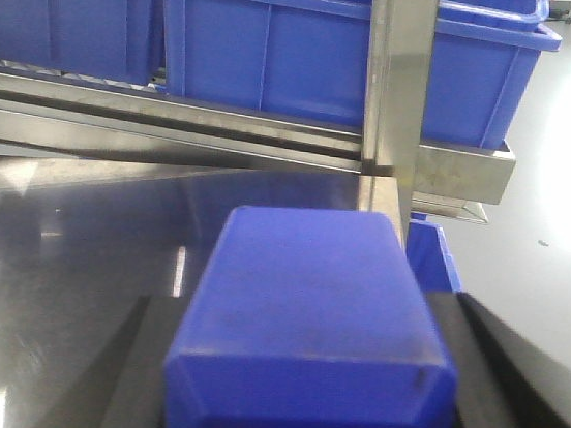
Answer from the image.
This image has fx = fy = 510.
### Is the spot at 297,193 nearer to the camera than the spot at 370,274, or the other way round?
the spot at 370,274

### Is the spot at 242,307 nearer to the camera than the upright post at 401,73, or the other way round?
the spot at 242,307

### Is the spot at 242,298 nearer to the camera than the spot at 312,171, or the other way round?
the spot at 242,298

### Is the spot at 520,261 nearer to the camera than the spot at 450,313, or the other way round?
the spot at 450,313

